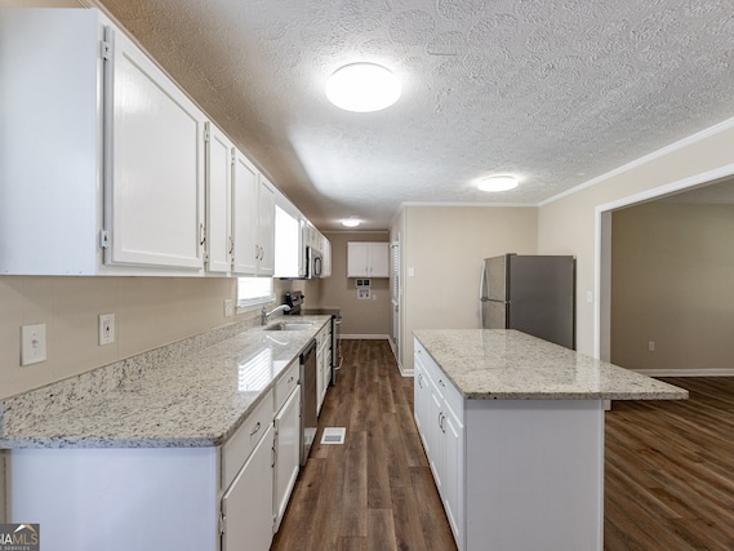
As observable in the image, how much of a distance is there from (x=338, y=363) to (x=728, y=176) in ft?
14.0

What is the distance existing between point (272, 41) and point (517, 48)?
1.09 meters

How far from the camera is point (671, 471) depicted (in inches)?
91.2

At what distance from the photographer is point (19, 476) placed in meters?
1.01

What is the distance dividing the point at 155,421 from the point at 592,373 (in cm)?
189

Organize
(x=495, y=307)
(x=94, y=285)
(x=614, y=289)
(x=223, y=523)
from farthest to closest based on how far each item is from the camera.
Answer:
(x=614, y=289), (x=495, y=307), (x=94, y=285), (x=223, y=523)

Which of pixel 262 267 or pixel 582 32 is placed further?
pixel 262 267

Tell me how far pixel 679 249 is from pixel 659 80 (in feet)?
13.1

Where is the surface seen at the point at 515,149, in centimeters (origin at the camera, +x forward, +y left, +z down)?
(272, -120, -102)

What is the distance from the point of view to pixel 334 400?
12.1ft

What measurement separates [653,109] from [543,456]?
2.13m

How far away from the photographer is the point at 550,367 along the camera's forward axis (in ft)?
5.87

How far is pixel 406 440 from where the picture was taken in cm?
277

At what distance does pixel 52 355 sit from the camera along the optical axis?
1160 millimetres

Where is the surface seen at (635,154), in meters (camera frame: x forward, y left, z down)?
(2.82, -2.26, -1.02)

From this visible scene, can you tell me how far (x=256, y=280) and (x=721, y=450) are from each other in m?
4.20

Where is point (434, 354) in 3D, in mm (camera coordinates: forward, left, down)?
(2101, -420, 491)

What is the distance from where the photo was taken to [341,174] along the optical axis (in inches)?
133

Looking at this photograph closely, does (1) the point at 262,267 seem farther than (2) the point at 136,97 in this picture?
Yes

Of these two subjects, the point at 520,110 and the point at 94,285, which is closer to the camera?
the point at 94,285

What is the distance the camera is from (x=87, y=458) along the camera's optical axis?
3.31 ft

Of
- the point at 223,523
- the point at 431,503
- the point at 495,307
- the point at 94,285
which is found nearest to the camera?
the point at 223,523

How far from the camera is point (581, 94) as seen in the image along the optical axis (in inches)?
74.2
